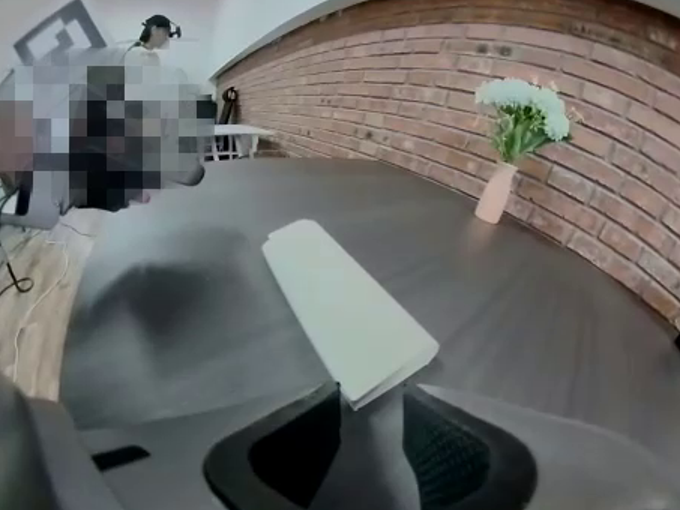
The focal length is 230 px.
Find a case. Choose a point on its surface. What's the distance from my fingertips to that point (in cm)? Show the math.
Where the fingertips would meet: at (356, 380), depth ≈ 10.7 cm
Case: at (338, 297), depth ≈ 14.4 cm
Ahead = object depth − fingertip depth = 14.4 − 10.7 = 3.7 cm
Right of the fingertips ≈ -1.3 cm
Down from the fingertips ≈ -3.8 cm
Total distance = √(ahead² + right² + down²) = √(3.7² + (-1.3)² + (-3.8)²) = 5.5 cm
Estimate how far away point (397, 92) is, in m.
0.697
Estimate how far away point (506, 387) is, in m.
0.139
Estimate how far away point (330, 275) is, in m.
0.157
